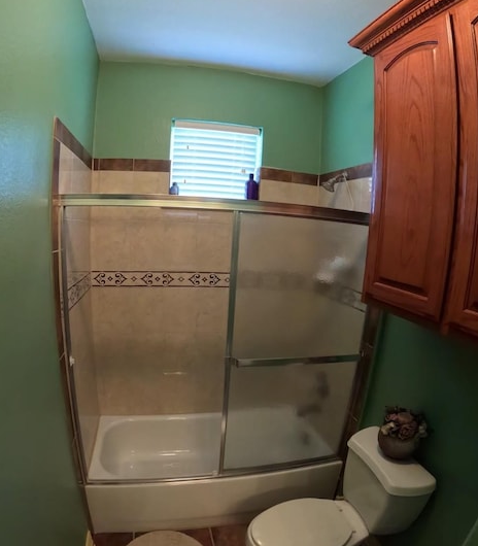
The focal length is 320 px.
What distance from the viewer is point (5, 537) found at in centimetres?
70

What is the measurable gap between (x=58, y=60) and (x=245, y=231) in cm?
100

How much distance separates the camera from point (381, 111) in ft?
4.16

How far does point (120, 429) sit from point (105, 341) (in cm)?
60

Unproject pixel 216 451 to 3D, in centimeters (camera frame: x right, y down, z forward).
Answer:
(-15, 117, 199)

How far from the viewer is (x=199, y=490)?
1.61 metres

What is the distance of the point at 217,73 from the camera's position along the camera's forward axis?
2.22 m

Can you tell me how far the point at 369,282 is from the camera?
1.32 meters

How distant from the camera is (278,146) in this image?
2.33 meters

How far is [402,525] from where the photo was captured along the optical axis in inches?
51.6

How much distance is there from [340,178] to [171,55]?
4.17 feet

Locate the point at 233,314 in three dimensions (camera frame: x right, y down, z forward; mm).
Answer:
(-34, 224, 1643)

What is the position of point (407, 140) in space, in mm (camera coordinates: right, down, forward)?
(553, -427, 1156)

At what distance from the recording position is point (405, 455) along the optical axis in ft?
4.37

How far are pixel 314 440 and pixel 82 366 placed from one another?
1.41 m

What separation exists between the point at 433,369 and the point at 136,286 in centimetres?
170

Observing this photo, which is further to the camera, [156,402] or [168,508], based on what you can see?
[156,402]

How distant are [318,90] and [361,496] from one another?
2466 mm

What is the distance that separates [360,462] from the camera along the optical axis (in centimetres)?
141

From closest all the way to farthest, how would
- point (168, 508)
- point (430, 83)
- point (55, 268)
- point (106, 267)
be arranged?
point (430, 83), point (55, 268), point (168, 508), point (106, 267)

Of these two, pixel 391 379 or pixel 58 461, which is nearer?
pixel 58 461

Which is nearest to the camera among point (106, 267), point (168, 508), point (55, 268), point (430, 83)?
point (430, 83)

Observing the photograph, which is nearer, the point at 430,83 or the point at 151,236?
the point at 430,83
